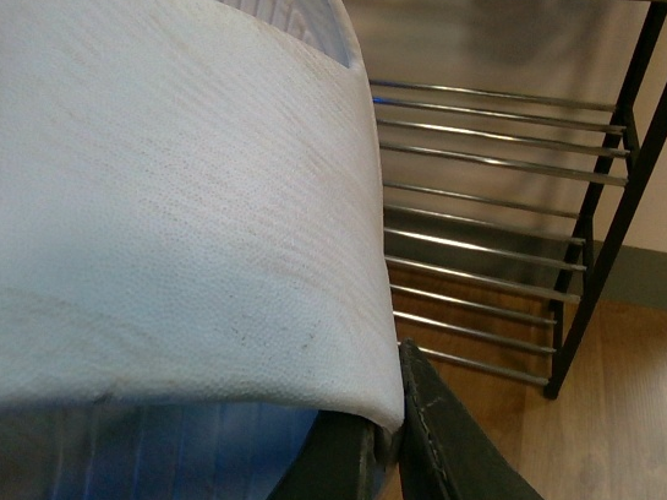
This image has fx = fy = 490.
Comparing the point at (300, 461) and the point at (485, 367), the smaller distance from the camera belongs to the point at (300, 461).
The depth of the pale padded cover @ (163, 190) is 66 mm.
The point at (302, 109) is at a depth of 82 mm.
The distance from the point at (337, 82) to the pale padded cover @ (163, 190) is 44 mm.
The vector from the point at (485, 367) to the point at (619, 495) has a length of 209 mm.
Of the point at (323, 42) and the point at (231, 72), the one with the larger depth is the point at (323, 42).
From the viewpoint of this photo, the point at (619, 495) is 550 mm away.
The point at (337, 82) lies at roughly 95 mm from the camera.
